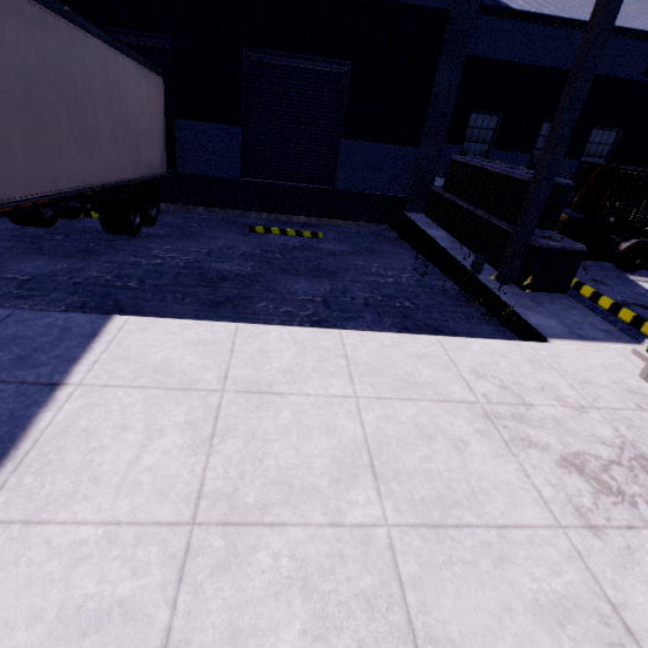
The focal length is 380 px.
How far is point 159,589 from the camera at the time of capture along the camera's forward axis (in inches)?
81.6

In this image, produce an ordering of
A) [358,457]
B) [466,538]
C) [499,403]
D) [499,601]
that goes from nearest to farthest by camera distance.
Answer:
[499,601], [466,538], [358,457], [499,403]

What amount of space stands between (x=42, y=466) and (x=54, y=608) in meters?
0.98

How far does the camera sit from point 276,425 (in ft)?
10.5

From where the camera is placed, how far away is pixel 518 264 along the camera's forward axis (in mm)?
7318

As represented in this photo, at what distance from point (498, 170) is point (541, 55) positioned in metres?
12.3

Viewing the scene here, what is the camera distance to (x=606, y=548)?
2653 millimetres

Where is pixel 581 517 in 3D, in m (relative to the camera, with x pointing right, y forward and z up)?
(1.85, 2.84, -1.38)

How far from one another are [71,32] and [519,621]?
871 centimetres

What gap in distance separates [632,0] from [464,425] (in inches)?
787

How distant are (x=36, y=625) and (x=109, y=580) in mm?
326

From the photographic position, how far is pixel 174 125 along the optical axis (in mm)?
10628

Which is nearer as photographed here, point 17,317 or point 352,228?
point 17,317

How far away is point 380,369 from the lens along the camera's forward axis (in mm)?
4093

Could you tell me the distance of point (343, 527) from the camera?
2.52 metres

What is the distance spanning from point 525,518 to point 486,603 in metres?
0.75

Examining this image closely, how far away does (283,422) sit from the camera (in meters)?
3.24

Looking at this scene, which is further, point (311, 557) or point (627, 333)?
point (627, 333)

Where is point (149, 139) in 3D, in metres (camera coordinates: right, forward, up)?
(-4.51, 9.33, 4.79)

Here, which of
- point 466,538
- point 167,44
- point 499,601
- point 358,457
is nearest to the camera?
point 499,601

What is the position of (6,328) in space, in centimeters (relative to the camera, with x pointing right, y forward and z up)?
(-334, 385, -4)

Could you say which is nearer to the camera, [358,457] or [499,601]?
[499,601]

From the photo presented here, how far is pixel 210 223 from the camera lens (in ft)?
37.1
